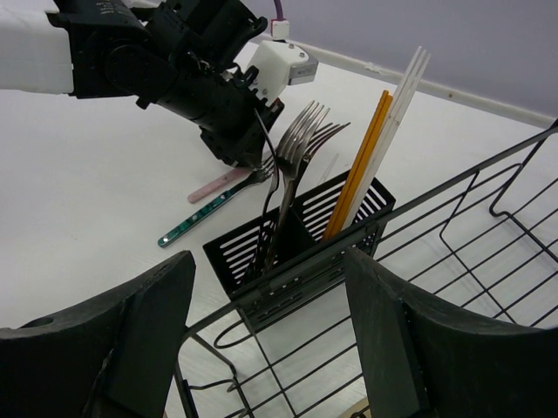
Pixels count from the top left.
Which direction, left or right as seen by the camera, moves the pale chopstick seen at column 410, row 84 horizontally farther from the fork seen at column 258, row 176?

right

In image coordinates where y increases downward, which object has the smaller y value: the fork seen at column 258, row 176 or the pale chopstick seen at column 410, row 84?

the pale chopstick

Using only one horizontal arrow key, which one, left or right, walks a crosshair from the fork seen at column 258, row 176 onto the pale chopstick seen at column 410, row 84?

right

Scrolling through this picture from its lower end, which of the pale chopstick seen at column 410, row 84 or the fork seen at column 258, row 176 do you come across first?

the fork

